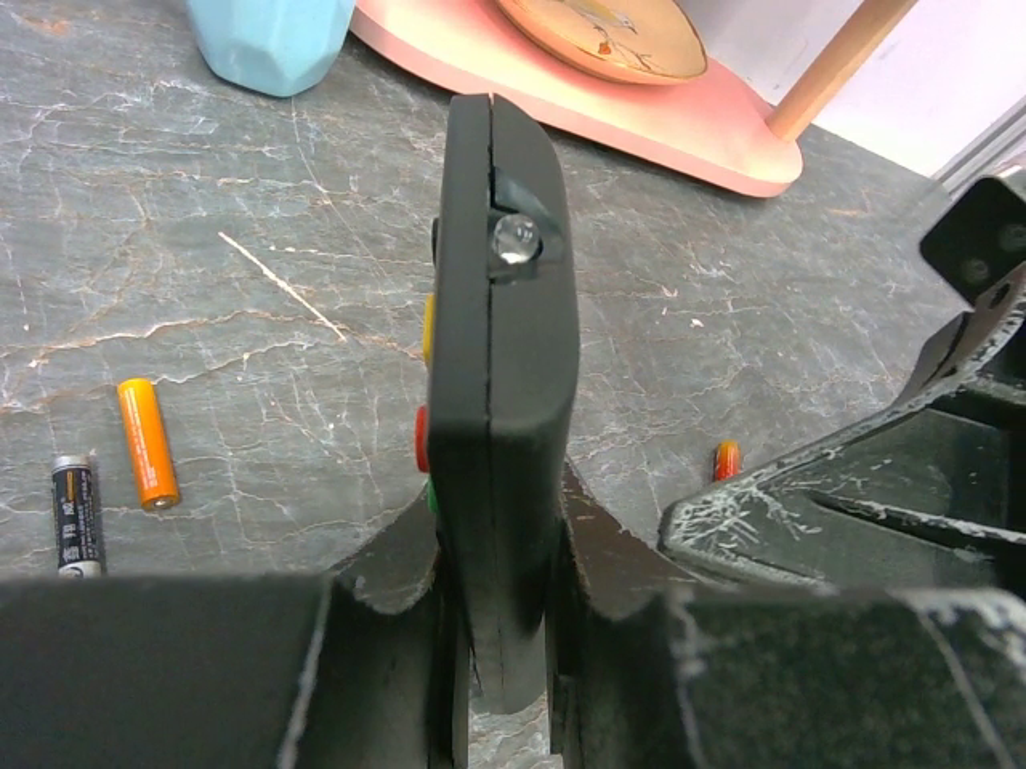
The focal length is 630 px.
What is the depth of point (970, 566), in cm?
13.7
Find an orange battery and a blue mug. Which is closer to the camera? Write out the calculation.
Orange battery: at (140, 412), depth ≈ 19.6 cm
Blue mug: at (268, 47), depth ≈ 28.5 cm
Depths: 19.6 < 28.5
Closer: orange battery
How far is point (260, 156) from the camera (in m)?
0.291
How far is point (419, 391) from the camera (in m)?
0.258
